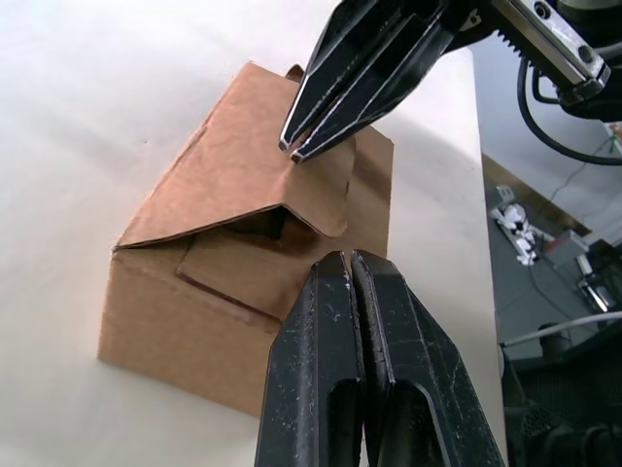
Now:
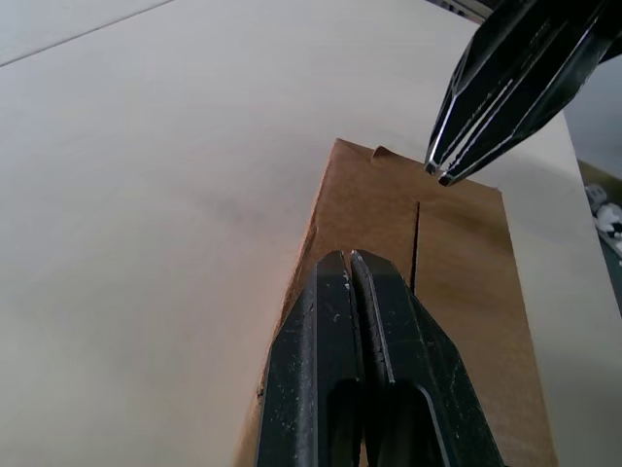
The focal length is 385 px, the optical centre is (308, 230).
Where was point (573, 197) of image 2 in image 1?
[470, 178]
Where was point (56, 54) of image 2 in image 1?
out of view
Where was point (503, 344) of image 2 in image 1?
hidden
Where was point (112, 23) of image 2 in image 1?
out of view
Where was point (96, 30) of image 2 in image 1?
out of view
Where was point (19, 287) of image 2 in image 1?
out of view
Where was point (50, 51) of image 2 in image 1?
out of view
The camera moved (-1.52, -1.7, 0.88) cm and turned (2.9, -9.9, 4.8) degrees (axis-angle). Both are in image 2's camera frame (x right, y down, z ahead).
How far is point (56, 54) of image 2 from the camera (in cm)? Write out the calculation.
Match in image 1: out of view, so can't triangulate
Depth: about 22.3 cm
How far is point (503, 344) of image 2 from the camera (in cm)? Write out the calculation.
Match in image 1: hidden, so can't triangulate
Depth: about 10.6 cm
